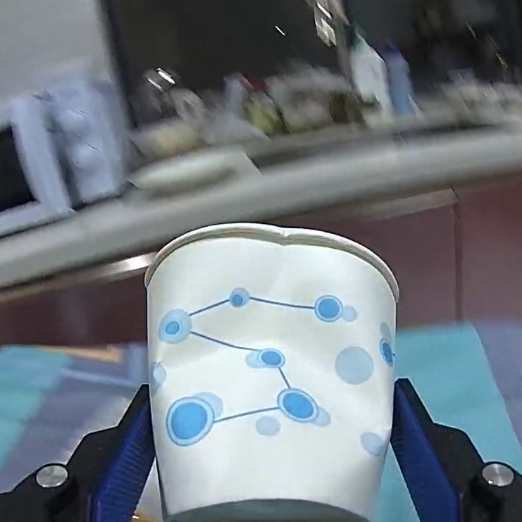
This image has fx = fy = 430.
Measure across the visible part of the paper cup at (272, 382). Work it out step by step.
True size ≈ 6.3 cm
Opposite edges: (149, 388), (395, 378)
Size in the image = √((395 - 149)² + (388 - 378)²) = 246 px
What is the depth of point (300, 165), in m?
0.764
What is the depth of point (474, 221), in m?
0.708
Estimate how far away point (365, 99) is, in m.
1.045
